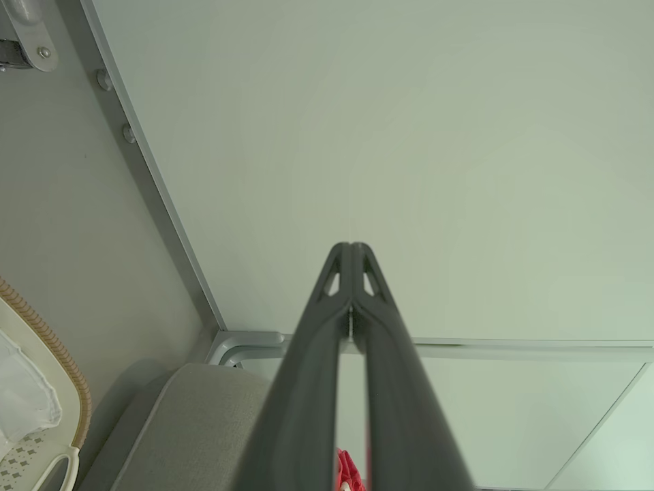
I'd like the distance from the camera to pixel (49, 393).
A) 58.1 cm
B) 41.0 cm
B
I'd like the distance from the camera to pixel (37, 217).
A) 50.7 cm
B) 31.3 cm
A
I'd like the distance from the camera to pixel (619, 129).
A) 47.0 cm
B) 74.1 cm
A
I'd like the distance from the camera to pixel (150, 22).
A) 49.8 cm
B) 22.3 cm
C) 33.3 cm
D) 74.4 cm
A
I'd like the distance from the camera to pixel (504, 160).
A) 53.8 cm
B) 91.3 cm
A
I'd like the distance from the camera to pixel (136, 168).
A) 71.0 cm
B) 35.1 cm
A
